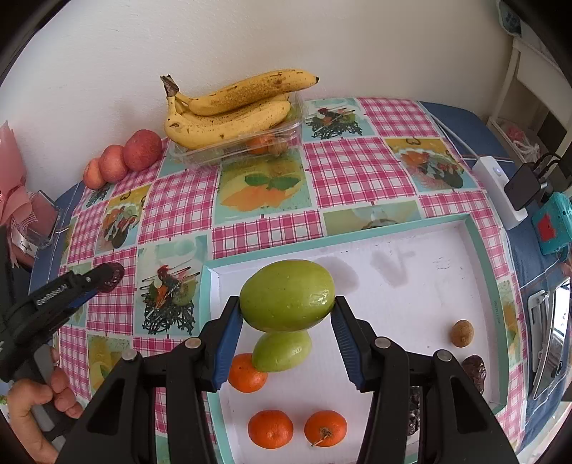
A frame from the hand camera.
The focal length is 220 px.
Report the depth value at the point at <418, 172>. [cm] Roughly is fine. 24cm.
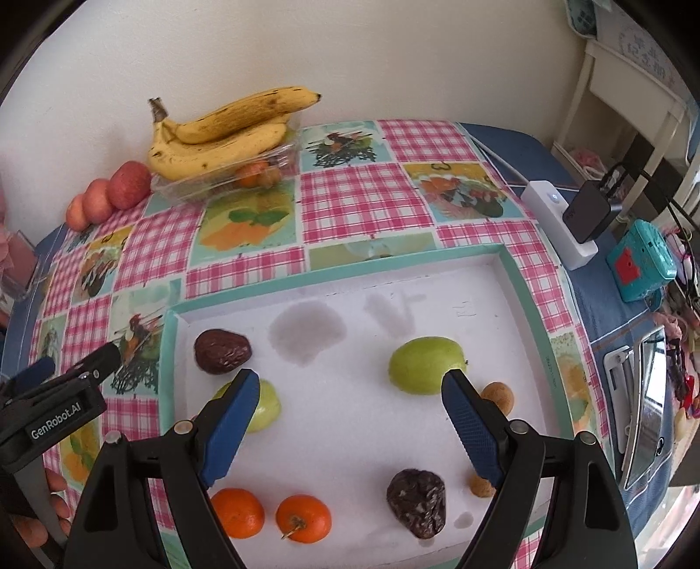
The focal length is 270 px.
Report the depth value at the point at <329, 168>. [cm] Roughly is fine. 30cm.
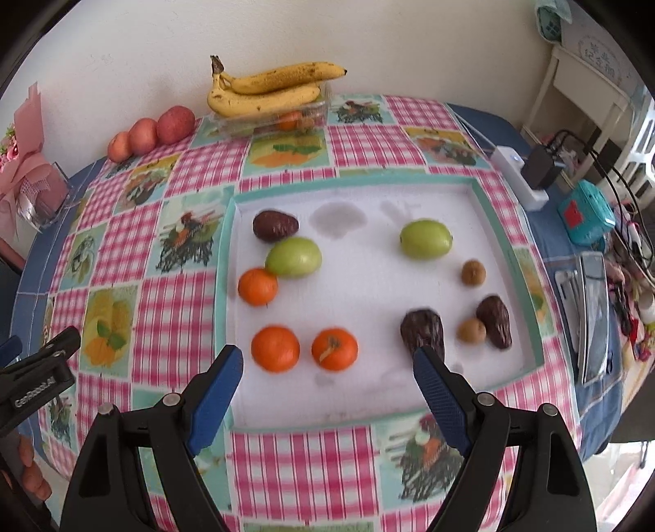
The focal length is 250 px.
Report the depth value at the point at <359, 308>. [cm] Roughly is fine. 23cm.
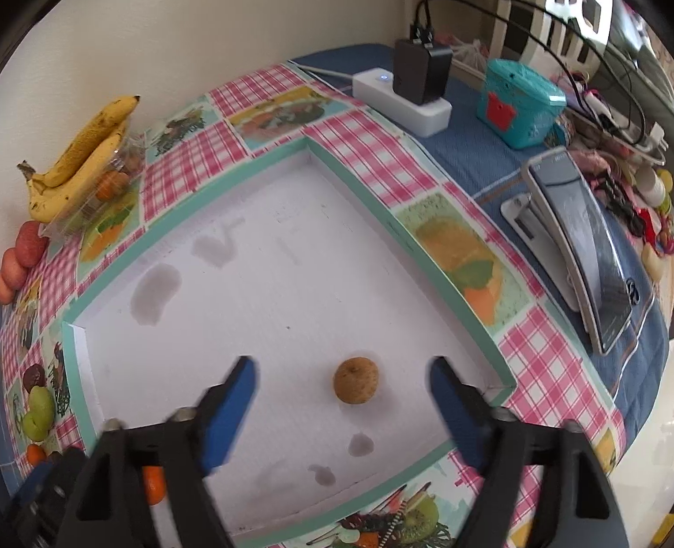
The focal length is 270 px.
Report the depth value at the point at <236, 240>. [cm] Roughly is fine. 20cm.
